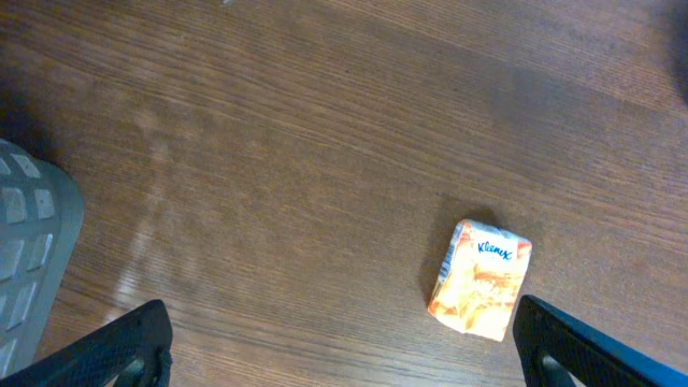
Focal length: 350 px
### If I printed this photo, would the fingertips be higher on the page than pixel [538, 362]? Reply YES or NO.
YES.

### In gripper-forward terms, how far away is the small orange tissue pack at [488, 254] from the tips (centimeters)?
13.2 centimeters from the fingertips.

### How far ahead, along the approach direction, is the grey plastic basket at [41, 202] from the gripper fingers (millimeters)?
About 109 millimeters, forward only.

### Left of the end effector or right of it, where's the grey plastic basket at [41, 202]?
Going by the photo, left.

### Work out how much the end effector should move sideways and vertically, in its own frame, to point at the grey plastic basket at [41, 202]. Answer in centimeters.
In gripper coordinates, pointing the fingers straight at the grey plastic basket at [41, 202] calls for a shift of 17.8 centimeters to the left and 2.2 centimeters down.

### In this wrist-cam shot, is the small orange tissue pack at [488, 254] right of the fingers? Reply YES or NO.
YES.

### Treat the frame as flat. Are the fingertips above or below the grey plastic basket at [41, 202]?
In the frame, the fingertips are below the grey plastic basket at [41, 202].

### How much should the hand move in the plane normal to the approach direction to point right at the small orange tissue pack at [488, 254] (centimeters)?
Go 10.2 centimeters to the right and 7.4 centimeters down.

